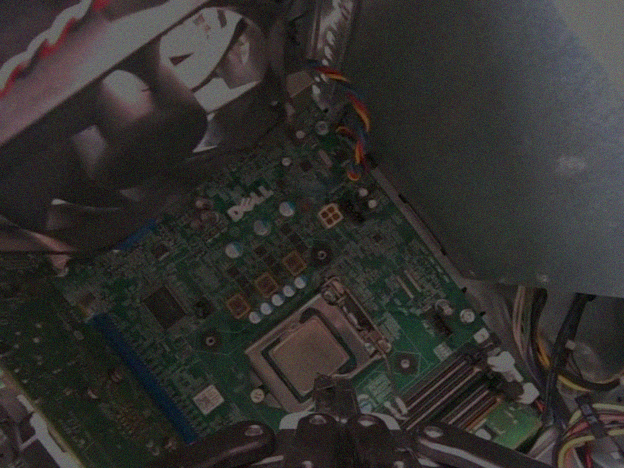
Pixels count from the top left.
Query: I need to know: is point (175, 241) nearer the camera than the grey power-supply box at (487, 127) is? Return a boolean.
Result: False
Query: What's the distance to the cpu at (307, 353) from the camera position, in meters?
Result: 0.203 m
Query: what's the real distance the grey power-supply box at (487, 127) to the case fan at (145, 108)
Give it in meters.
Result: 0.100 m
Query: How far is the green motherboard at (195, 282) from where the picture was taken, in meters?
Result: 0.208 m
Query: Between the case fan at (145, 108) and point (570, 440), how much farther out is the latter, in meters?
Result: 0.087 m
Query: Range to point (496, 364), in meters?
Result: 0.198 m
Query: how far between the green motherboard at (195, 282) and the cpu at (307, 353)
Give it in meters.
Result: 0.071 m
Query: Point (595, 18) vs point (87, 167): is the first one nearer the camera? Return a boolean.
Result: True
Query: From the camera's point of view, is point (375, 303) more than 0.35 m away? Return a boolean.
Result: False
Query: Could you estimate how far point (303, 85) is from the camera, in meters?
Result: 0.190 m
